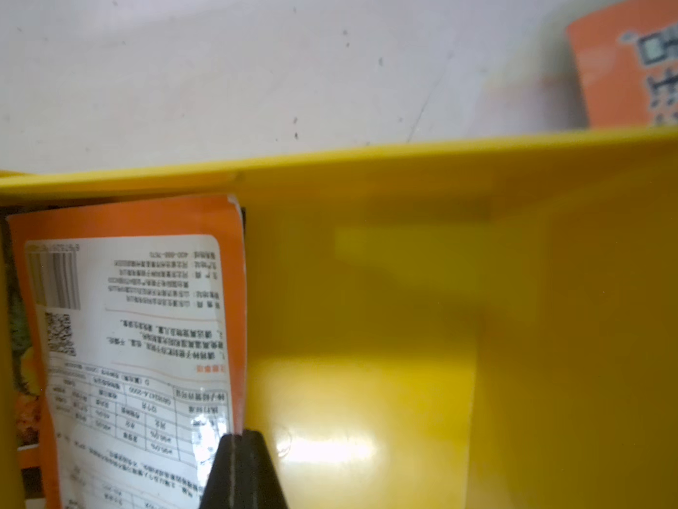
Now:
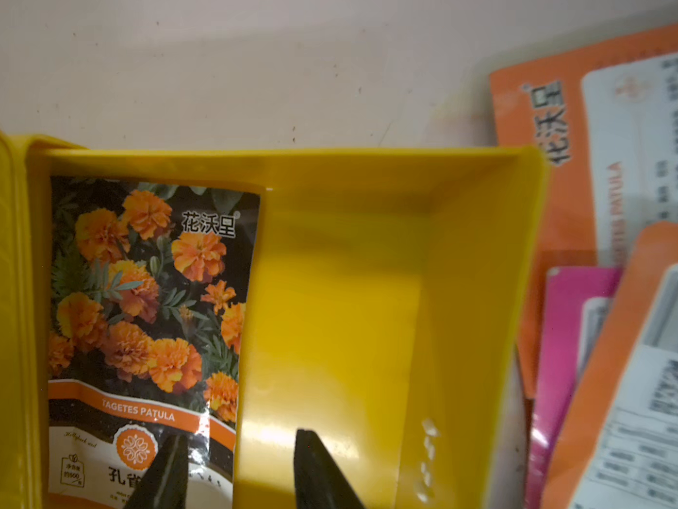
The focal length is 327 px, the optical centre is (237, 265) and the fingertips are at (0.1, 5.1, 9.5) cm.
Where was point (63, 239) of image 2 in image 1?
[18, 281]
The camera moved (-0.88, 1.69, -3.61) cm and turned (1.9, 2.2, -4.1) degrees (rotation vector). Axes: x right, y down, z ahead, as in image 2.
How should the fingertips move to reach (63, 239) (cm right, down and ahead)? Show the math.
Match in image 1: (18, 281)
Lens distortion: small
Without the rotation = (18, 281) rotated by (-1.9, -2.2, 4.1) degrees = (-2, 276)
Disparity in x = -2 - 63 = -65 px
Pixels from centre = -2 - 237 = -239 px
Depth = (focal length * move right - pixels from centre * move ahead) / disparity = (327 * (-0.88) - (-239) * (-3.61)) / (-65) = (-287.76 - 862.79) / (-65) = -1150.55 / (-65) = 17.7 cm
Right of the camera = (x - centre x) * depth / focal length = (63 - 237) * 17.7 / 327 = -9.4 cm
Down from the camera = (y - centre y) * depth / focal length = (239 - 265) * 17.7 / 327 = -1.4 cm
Offset = (right, down, depth) - fingertips = (-9.4, -1.4, 17.7) - (0.1, 5.1, 9.5) = (-9.5, -6.5, 8.2) cm
Between the fingers? no
